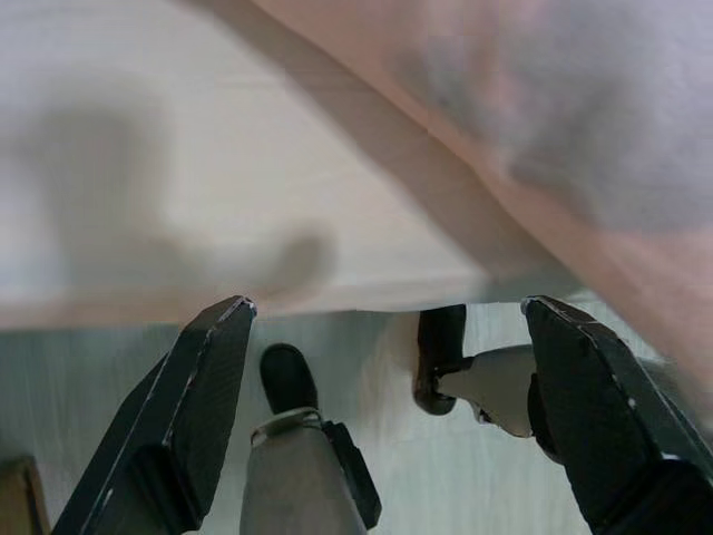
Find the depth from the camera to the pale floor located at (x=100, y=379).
Approximately 63.2cm.
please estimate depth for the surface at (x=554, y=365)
The camera is 9.6cm from the surface at (x=554, y=365).
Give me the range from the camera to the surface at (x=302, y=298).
I'd say 25.3cm.
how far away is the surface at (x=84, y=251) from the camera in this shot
I'd estimate 23.4cm.
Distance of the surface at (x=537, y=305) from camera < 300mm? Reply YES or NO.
YES
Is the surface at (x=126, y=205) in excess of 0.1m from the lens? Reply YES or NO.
YES
